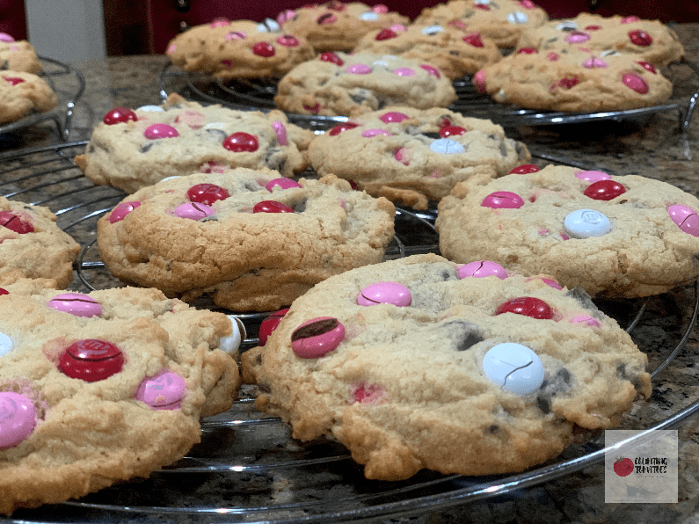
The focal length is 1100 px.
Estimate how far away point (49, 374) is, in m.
0.227
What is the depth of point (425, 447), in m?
0.223
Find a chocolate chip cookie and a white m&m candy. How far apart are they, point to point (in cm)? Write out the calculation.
Chocolate chip cookie: at (446, 367), depth ~ 22.8 cm
White m&m candy: at (513, 368), depth ~ 22.7 cm
Gap in the image plane ~ 1.4 cm
Depth gap = 22.8 - 22.7 = 0.1 cm
Straight-line distance = sqrt(gap in the image plane**2 + depth gap**2) = sqrt(1.4**2 + 0.1**2) = 1.4 cm
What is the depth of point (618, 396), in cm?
23.3
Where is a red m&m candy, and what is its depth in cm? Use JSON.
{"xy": [91, 360], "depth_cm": 22.9}
